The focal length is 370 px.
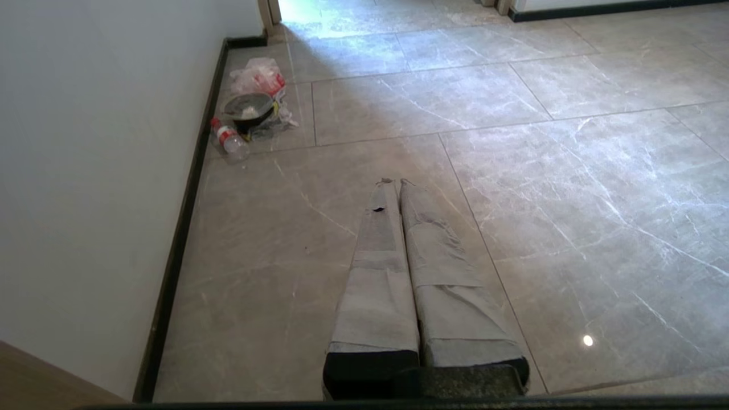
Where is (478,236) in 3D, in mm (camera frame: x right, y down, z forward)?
(292, 62, 949)

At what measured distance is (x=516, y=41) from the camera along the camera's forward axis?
5.416 feet

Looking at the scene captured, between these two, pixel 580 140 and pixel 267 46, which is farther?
pixel 267 46

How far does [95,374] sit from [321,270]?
0.464 meters

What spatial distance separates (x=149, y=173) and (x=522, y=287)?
0.898 m

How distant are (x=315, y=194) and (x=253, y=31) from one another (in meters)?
1.027

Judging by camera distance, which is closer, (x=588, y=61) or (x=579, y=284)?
(x=579, y=284)

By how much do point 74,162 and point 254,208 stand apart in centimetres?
47.0

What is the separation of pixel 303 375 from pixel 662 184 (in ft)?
3.601

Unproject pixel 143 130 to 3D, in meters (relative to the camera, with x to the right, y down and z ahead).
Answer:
(-0.508, -0.187, 0.848)

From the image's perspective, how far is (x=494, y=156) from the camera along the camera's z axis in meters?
1.149

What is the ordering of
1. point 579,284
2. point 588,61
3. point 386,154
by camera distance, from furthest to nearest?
point 588,61 > point 386,154 > point 579,284

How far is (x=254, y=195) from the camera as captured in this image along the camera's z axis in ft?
3.524

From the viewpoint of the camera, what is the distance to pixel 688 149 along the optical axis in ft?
3.729

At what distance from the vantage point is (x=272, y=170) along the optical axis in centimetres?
114.2

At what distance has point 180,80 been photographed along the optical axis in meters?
1.102

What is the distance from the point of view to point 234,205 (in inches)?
41.32

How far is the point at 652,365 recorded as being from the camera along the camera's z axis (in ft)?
2.381

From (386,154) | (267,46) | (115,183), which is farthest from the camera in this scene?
(267,46)

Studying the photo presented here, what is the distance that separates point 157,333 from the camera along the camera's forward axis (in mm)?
775

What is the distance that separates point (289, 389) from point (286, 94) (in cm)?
107.6

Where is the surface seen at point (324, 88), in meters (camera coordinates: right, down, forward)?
(-0.155, -0.480, 1.442)
